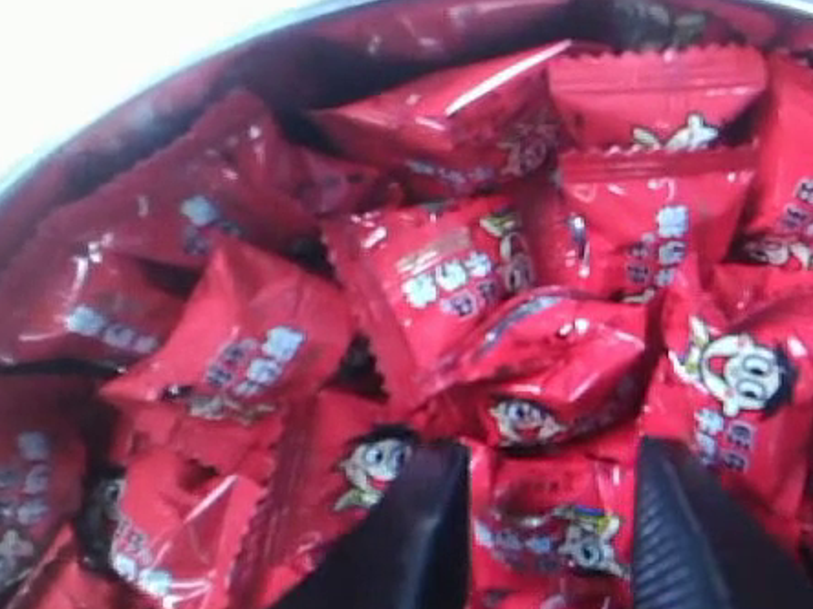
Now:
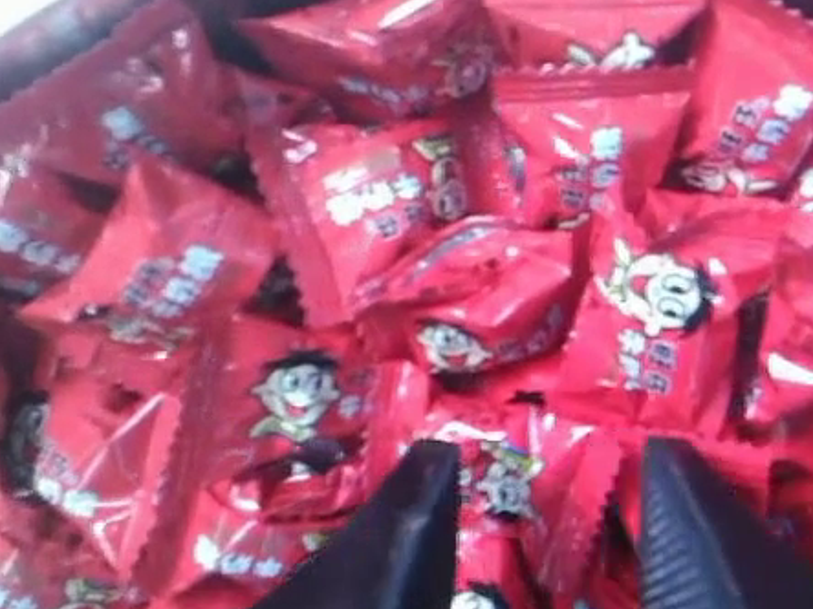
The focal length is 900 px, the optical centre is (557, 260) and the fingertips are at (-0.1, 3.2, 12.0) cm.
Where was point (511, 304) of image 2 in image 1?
[586, 379]
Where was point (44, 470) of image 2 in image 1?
[121, 548]
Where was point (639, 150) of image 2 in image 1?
[705, 227]
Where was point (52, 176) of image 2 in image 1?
[131, 263]
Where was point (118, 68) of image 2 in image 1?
[195, 160]
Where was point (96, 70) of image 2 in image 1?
[174, 163]
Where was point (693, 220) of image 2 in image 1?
[765, 297]
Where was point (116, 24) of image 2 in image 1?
[192, 121]
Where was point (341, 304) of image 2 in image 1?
[419, 381]
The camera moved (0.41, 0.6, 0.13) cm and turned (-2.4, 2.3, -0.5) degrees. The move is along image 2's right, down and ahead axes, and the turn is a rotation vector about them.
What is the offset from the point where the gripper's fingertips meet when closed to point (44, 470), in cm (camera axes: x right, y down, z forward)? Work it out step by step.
Same point in image 1: (121, 548)
Lens distortion: small
With the camera's turn undone = (121, 548) rotated by (2.4, -2.3, 0.5) degrees = (79, 508)
Parallax in y = 508 − 470 = 38 px
Pixels from centre = 508 − 260 = 248 px
Depth = (focal length × move down − pixels from centre × move ahead) ÷ parallax = (900 × 0.6 − 248 × 0.13) ÷ 38 = (540 − 32.24) ÷ 38 = 507.76 ÷ 38 = 13.4 cm
Right of the camera = (x − centre x) × depth ÷ focal length = (44 − 557) × 13.4 ÷ 900 = -7.6 cm
Down from the camera = (y − centre y) × depth ÷ focal length = (470 − 260) × 13.4 ÷ 900 = 3.1 cm
Offset = (right, down, depth) − fingertips = (-7.6, 3.1, 13.4) − (-0.1, 3.2, 12.0) = (-7.5, -0.1, 1.4) cm
Between the fingers? no
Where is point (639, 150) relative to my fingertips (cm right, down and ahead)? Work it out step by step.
Same point in image 1: (705, 227)
Lens distortion: small
With the camera's turn undone = (705, 227) rotated by (2.4, -2.3, 0.5) degrees = (669, 191)
Parallax in y = 191 − 150 = 41 px
Pixels from centre = 191 − 260 = -69 px
Depth = (focal length × move down − pixels from centre × move ahead) ÷ parallax = (900 × 0.6 − (-69) × 0.13) ÷ 41 = (540 − (-8.97)) ÷ 41 = 548.97 ÷ 41 = 13.4 cm
Right of the camera = (x − centre x) × depth ÷ focal length = (639 − 557) × 13.4 ÷ 900 = 1.2 cm
Down from the camera = (y − centre y) × depth ÷ focal length = (150 − 260) × 13.4 ÷ 900 = -1.6 cm
Offset = (right, down, depth) − fingertips = (1.2, -1.6, 13.4) − (-0.1, 3.2, 12.0) = (1.3, -4.8, 1.4) cm
Between the fingers? no
